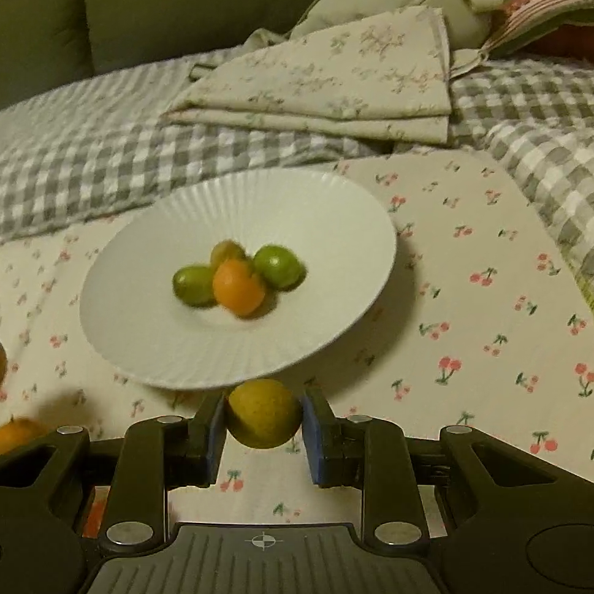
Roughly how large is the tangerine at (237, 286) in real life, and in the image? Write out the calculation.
Actual span ≈ 3.7 cm
Opposite edges: (217, 266), (258, 307)
Apparent span = √((258 - 217)² + (307 - 266)²) = 58 px
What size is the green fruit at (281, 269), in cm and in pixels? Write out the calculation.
Actual span ≈ 3.4 cm
Opposite edges: (260, 248), (296, 284)
Apparent span = √((296 - 260)² + (284 - 248)²) = 51 px
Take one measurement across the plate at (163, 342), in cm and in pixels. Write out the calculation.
Actual span ≈ 20.5 cm
Opposite edges: (81, 322), (395, 233)
Apparent span = √((395 - 81)² + (322 - 233)²) = 326 px
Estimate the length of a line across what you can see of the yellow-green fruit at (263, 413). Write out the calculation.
Actual span ≈ 2.0 cm
Opposite edges: (263, 379), (263, 448)
Apparent span = 448 - 379 = 69 px
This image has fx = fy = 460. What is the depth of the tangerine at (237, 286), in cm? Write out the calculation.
Distance = focal length × actual span / apparent span = 460 × 3.7 / 58 = 29.3 cm
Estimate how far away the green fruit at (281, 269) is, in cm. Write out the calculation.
Distance = focal length × actual span / apparent span = 460 × 3.4 / 51 = 30.7 cm
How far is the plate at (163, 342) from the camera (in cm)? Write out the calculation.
Distance = focal length × actual span / apparent span = 460 × 20.5 / 326 = 28.9 cm
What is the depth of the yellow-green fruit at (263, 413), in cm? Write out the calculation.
Distance = focal length × actual span / apparent span = 460 × 2.0 / 69 = 13.3 cm
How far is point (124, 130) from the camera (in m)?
0.49
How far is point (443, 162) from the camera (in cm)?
35.4
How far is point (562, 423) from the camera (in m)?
0.18
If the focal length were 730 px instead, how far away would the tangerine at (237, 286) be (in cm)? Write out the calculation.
Distance = focal length × actual span / apparent span = 730 × 3.7 / 58 = 46.6 cm
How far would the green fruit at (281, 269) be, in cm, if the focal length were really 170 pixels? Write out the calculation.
Distance = focal length × actual span / apparent span = 170 × 3.4 / 51 = 11.3 cm
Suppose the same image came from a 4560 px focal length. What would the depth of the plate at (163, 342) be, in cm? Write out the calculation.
Distance = focal length × actual span / apparent span = 4560 × 20.5 / 326 = 286.7 cm
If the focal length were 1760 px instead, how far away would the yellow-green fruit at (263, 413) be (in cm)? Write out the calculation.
Distance = focal length × actual span / apparent span = 1760 × 2.0 / 69 = 51.0 cm
